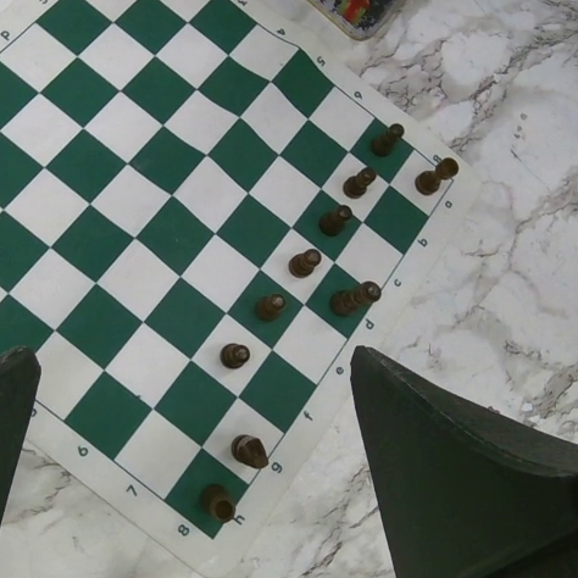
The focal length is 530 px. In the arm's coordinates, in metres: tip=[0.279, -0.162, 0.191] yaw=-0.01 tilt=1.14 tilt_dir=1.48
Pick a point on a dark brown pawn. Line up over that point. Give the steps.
Dark brown pawn: pixel (305, 261)
Spot straight below the gripper: (152, 397)
Gap right in the image ≈ 0.090 m
Gap up in the image ≈ 0.082 m
Image right, in the arm's axes = (cos(yaw), sin(yaw)) = (cos(-0.01), sin(-0.01)) = (1.000, -0.010)
Image up, in the arm's axes = (-sin(yaw), cos(yaw)) = (0.010, 1.000)
Move = gap right × image right + gap up × image up = 0.090 × (1.000, -0.010) + 0.082 × (0.010, 1.000) = (0.091, 0.081) m
New position = tip + move = (0.279, -0.162) + (0.091, 0.081) = (0.370, -0.081) m
Distance to move = √(0.091² + 0.081²) = 0.122 m
Lined up to begin with (within 0.02 m)? 0.122 ≥ 0.02, so no
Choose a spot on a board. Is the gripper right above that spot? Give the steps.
Board: pixel (71, 206)
Spot straight below the gripper: (152, 397)
Gap right in the image ≈ -0.054 m
Gap up in the image ≈ 0.116 m
Image right, in the arm's axes = (cos(yaw), sin(yaw)) = (cos(-0.01), sin(-0.01)) = (1.000, -0.010)
Image up, in the arm's axes = (-sin(yaw), cos(yaw)) = (0.010, 1.000)
Move = gap right × image right + gap up × image up = -0.054 × (1.000, -0.010) + 0.116 × (0.010, 1.000) = (-0.053, 0.117) m
New position = tip + move = (0.279, -0.162) + (-0.053, 0.117) = (0.226, -0.045) m
Distance to move = √((-0.053)² + 0.117²) = 0.128 m
Lined up (within 0.02 m)? 0.128 ≥ 0.02, so no
